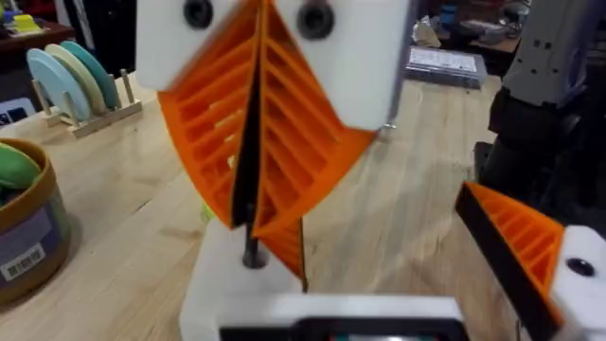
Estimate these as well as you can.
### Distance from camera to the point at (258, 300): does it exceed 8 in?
No.

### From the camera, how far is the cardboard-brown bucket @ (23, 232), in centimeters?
It's about 27.5 cm away.

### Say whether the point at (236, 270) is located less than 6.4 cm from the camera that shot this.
No.

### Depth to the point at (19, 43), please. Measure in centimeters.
About 121.9 cm.

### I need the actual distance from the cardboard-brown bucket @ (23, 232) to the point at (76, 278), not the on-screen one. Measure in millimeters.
Roughly 72 mm.

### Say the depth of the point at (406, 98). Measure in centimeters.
It's about 70.8 cm away.

